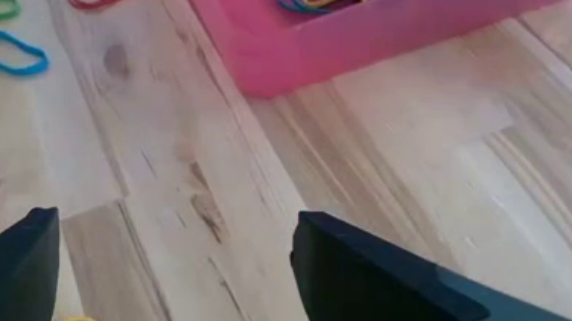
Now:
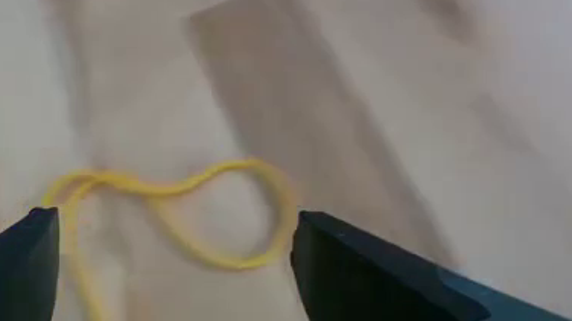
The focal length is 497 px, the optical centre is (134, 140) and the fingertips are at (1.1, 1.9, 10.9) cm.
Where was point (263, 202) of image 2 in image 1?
out of view
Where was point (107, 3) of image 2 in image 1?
[17, 207]
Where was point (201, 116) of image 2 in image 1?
[64, 286]
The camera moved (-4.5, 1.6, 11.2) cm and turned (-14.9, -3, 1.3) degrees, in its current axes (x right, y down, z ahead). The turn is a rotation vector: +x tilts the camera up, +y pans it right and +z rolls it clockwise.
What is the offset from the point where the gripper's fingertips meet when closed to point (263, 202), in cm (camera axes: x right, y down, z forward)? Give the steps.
Same point in image 1: out of view, so can't triangulate
Estimated depth ≈ 15.7 cm
Right of the camera = (x - centre x) * depth / focal length = (263 - 134) * 15.7 / 497 = 4.1 cm
Down from the camera = (y - centre y) * depth / focal length = (202 - 140) * 15.7 / 497 = 2.0 cm
From the fingertips = (right, down, depth) - fingertips = (4.1, 2.0, 15.7) - (1.1, 1.9, 10.9) = (3.0, 0.1, 4.8) cm
Between the fingers? no
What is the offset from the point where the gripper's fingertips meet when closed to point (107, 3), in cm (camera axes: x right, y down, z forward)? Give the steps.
Same point in image 1: (17, 207)
Lens distortion: small
With the camera's turn undone = (17, 207) rotated by (14.9, 3, -1.3) degrees = (45, 79)
Disparity in y = 79 - 3 = 76 px
Pixels from centre = 79 - 140 = -61 px
Depth = (focal length * move down - pixels from centre * move ahead) / disparity = (497 * 1.6 - (-61) * 11.2) / 76 = (795.2 - (-683.2)) / 76 = 1478.4 / 76 = 19.5 cm
Right of the camera = (x - centre x) * depth / focal length = (107 - 134) * 19.5 / 497 = -1.1 cm
Down from the camera = (y - centre y) * depth / focal length = (3 - 140) * 19.5 / 497 = -5.4 cm
From the fingertips = (right, down, depth) - fingertips = (-1.1, -5.4, 19.5) - (1.1, 1.9, 10.9) = (-2.2, -7.3, 8.6) cm
Between the fingers? no
